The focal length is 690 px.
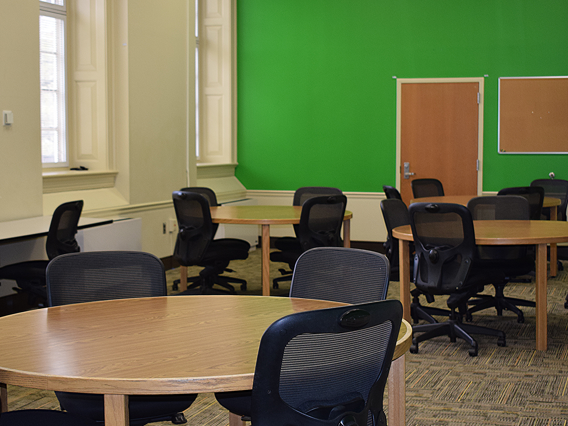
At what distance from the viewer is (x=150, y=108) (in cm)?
732

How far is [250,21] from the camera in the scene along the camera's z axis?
9285mm

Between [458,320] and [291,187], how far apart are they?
485cm

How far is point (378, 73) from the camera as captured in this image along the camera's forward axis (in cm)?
876

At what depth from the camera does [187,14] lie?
7.95m

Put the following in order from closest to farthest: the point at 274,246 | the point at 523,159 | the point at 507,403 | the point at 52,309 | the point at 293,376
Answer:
the point at 293,376, the point at 52,309, the point at 507,403, the point at 274,246, the point at 523,159

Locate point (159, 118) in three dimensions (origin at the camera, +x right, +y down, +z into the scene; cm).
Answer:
(-135, -102, 749)

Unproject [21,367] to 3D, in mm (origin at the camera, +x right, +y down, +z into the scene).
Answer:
(-666, 391, 1755)

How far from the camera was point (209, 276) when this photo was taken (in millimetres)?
6085

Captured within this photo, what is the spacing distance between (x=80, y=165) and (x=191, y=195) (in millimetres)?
2127

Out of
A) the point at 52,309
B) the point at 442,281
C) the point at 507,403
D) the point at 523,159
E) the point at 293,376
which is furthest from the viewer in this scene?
the point at 523,159

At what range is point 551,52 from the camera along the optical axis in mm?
8123

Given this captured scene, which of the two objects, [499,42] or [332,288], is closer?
[332,288]

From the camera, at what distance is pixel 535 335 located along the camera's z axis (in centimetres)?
475

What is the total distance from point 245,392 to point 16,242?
139 inches

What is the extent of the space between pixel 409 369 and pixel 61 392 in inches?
90.6

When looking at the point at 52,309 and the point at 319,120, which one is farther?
the point at 319,120

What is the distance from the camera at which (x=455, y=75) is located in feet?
27.8

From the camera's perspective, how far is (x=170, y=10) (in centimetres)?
763

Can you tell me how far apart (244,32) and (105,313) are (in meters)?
7.43

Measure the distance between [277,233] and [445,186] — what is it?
2360 mm

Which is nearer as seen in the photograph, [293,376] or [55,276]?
[293,376]

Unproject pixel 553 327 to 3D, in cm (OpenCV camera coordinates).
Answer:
(200, 85, 507)
